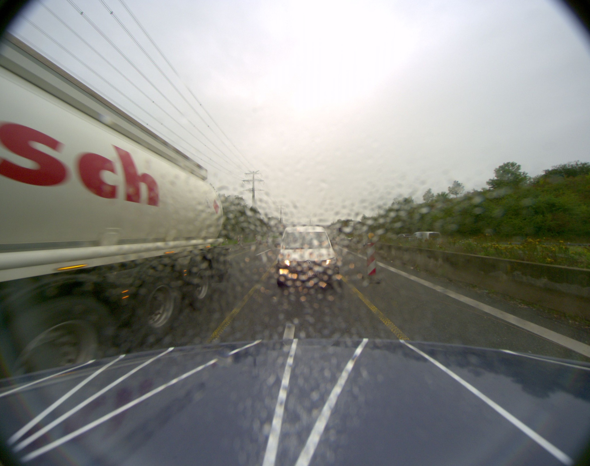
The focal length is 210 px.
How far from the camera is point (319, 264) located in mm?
5608

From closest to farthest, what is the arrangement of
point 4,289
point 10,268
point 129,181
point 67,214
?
point 4,289
point 10,268
point 67,214
point 129,181

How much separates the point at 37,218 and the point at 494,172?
80.1m

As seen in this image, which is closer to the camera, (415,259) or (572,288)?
(572,288)

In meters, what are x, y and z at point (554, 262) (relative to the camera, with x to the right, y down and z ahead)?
(6.01, 0.62, 4.82)

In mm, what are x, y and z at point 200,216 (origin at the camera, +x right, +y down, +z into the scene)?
(-2112, -405, 4596)

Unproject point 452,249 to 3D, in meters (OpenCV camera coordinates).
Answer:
(5.53, 0.51, 7.33)

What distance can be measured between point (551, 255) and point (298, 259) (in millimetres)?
5758

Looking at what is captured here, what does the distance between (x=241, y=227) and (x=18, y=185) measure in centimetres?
5410

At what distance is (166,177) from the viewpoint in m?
3.70

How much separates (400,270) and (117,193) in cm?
916

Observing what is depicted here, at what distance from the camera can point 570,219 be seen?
34.9 m

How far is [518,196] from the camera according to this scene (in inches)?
1807

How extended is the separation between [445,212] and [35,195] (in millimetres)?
66886

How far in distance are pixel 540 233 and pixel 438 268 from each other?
48.6m

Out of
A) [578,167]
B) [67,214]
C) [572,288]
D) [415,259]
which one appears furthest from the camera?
[578,167]

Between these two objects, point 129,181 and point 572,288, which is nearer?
point 129,181

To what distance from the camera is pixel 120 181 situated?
261 centimetres

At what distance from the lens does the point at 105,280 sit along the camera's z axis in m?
2.31

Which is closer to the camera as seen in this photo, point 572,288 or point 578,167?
point 572,288

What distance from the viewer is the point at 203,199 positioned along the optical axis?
4.92 metres

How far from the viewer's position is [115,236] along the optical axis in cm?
251

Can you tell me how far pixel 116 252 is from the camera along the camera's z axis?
2.62 metres
